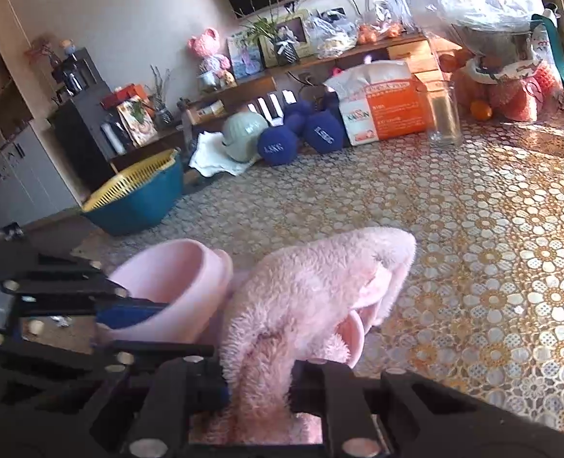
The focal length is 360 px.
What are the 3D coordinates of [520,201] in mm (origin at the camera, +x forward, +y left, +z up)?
(283, -222, 30)

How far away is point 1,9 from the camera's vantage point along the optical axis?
2.021 meters

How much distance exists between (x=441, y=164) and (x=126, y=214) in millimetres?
442

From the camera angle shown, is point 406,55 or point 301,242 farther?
point 406,55

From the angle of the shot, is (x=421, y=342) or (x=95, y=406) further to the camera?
(x=421, y=342)

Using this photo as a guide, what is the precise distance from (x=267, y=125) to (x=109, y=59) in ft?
7.592

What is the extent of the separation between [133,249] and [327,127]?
0.336 metres

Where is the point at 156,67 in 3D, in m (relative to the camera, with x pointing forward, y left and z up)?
(2.196, 0.834, 1.121)

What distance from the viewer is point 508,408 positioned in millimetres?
150

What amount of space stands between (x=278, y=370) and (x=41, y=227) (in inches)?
158.96

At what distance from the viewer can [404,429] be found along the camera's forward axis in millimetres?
65

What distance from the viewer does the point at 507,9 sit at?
0.334 m

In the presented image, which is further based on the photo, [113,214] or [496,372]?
[113,214]

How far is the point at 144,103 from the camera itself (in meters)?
2.280

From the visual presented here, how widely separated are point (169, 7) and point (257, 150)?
1975mm

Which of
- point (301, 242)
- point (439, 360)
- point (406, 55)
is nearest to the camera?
point (439, 360)

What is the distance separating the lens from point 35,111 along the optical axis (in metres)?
2.456

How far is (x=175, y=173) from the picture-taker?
1.840ft

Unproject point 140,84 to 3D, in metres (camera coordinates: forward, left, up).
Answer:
(2.292, 0.984, 1.048)

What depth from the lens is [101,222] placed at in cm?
52.9

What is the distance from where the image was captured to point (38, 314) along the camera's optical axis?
0.515ft

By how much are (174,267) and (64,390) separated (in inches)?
6.49

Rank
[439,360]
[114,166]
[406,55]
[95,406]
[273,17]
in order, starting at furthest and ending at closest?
[114,166] > [273,17] > [406,55] > [439,360] > [95,406]
